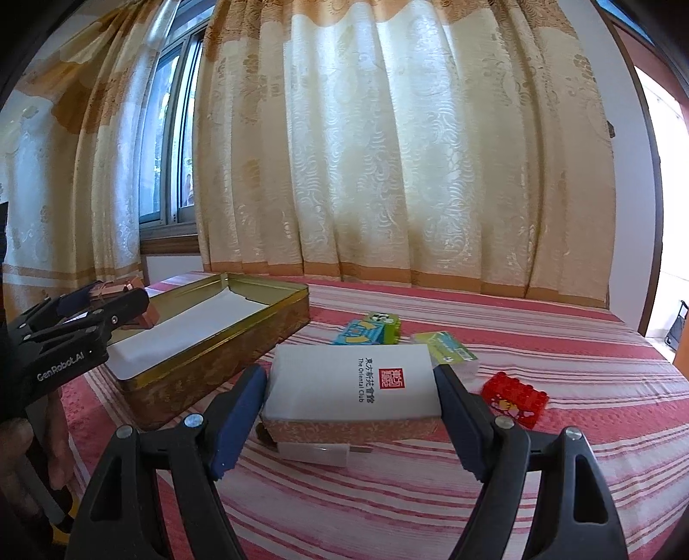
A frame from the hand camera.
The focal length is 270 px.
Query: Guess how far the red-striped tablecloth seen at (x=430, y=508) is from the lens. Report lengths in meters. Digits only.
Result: 0.118
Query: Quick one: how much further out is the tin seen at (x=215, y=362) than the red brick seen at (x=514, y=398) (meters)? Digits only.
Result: 0.041
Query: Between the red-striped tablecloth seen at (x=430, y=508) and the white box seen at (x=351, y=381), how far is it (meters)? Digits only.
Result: 0.106
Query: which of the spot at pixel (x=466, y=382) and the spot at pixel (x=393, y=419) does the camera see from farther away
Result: spot at pixel (x=466, y=382)
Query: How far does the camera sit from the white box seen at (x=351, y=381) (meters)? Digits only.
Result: 0.110
